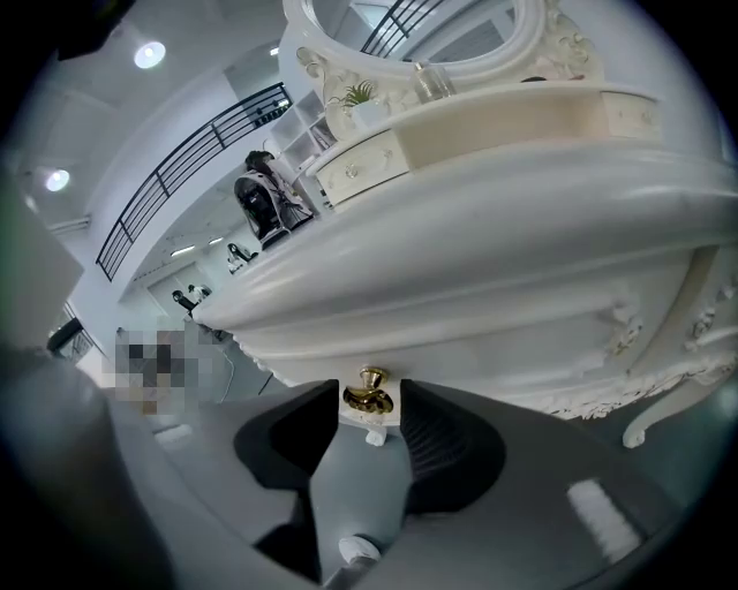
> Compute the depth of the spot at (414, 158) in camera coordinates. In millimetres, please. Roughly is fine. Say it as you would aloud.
Two hundred fifty millimetres.
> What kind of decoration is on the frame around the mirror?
Carved scrolls and leaves
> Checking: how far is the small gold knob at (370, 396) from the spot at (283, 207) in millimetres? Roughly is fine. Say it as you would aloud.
One thousand two hundred forty-seven millimetres.
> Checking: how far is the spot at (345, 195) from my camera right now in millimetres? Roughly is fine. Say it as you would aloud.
Three hundred eight millimetres.
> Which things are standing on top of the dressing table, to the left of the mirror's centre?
A potted plant and a bottle
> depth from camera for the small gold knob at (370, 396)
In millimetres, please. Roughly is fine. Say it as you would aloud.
One hundred millimetres.
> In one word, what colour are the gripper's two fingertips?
Black
